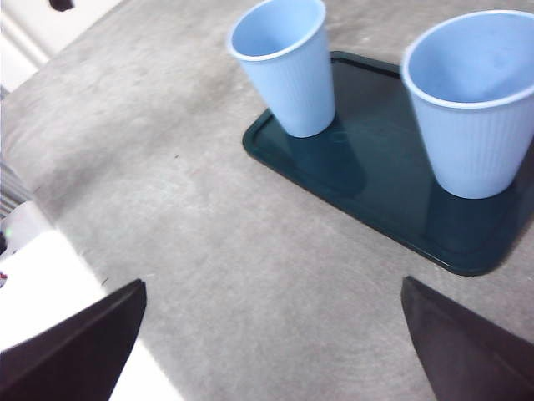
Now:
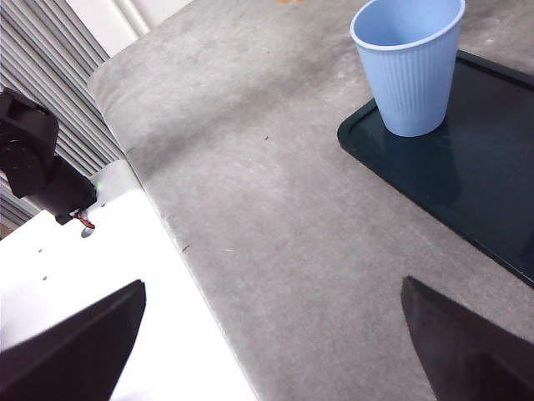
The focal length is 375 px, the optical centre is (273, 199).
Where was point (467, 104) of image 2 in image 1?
[353, 100]
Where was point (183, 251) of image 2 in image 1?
[103, 284]
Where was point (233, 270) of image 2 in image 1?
[156, 294]
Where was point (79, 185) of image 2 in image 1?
out of view
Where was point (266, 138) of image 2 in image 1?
[176, 156]
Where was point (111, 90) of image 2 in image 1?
[10, 130]
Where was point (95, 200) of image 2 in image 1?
[5, 249]
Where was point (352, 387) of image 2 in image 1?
[281, 383]
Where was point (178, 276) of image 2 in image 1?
hidden
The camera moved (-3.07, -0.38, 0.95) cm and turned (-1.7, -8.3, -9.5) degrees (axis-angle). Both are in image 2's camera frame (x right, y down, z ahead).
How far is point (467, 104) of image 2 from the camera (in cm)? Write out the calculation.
In image 1: (353, 100)
Lens distortion: small
With the camera's turn undone = (353, 100) rotated by (1.7, 8.3, 9.5) degrees = (430, 103)
Disparity in x = 430 - 467 = -37 px
Pixels from centre = 430 - 273 = 157 px
Depth = (focal length * move right - pixels from centre * move ahead) / disparity = (375 * (-3.07) - 157 * 0.95) / (-37) = (-1151.25 - 149.15) / (-37) = -1300.4 / (-37) = 35.1 cm
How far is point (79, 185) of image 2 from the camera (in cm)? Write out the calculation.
In image 1: out of view, so can't triangulate
Depth by eye: about 47.5 cm
